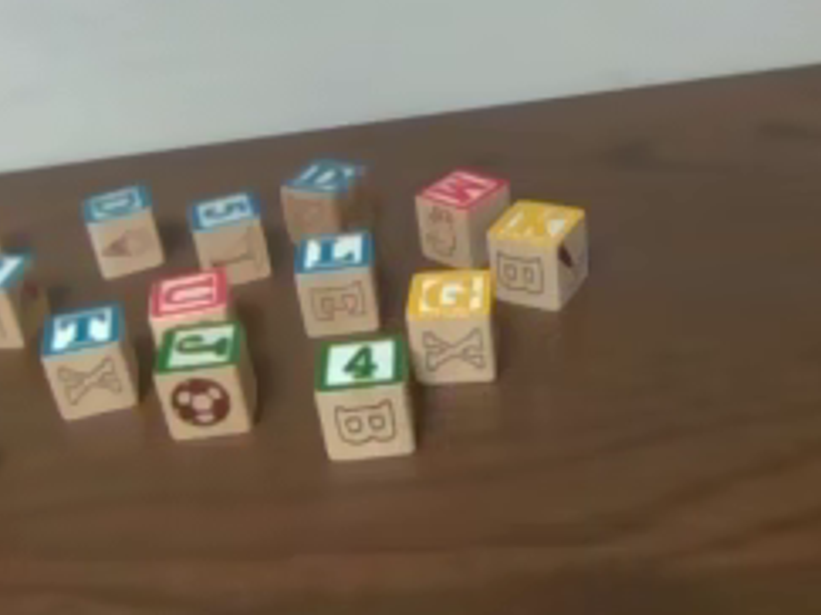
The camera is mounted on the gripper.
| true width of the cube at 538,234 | 3.8 cm. |
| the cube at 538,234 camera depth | 42.4 cm. |
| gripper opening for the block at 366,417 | 3.0 cm. |
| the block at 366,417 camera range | 36.9 cm. |
